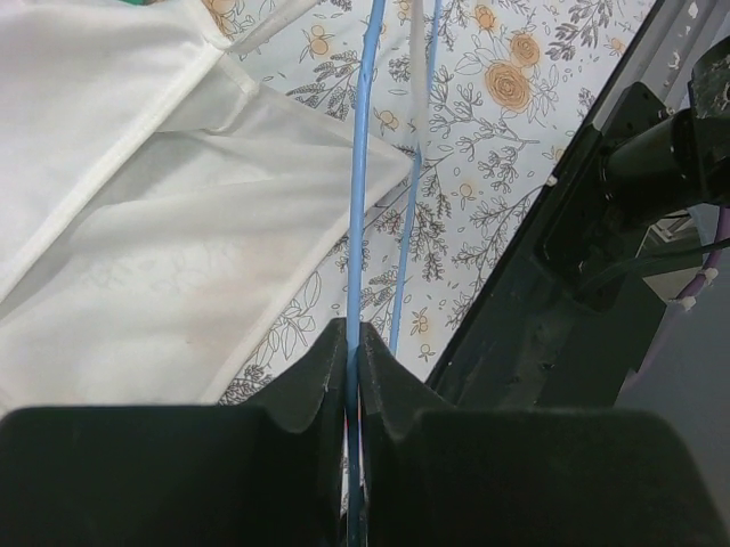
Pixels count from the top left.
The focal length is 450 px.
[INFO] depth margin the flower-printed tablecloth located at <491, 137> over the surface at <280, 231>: 6.6 cm.
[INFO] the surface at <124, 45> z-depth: 18.5 cm.
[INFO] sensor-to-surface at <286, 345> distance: 23.4 cm.
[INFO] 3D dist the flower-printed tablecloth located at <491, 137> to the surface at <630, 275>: 14.7 cm.
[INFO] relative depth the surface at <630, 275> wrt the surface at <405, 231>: 5.8 cm.
